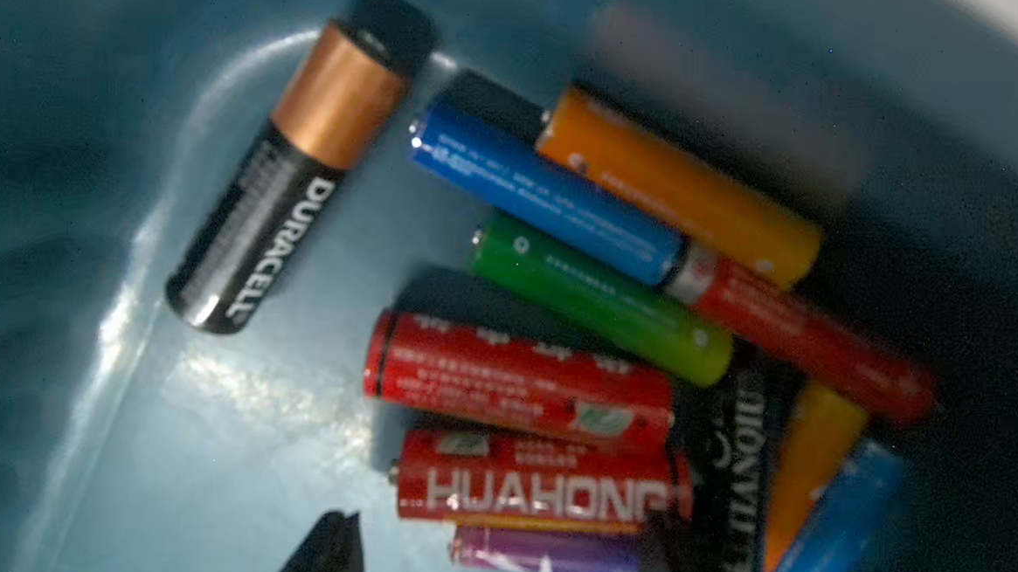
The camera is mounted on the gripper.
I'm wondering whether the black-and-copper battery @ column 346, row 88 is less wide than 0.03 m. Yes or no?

Yes

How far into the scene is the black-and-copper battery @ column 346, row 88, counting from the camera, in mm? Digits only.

81

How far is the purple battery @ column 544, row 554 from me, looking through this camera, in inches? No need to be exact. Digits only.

4

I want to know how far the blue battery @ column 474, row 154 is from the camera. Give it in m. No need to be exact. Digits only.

0.08

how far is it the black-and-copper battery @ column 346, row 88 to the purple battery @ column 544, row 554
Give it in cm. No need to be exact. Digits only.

8

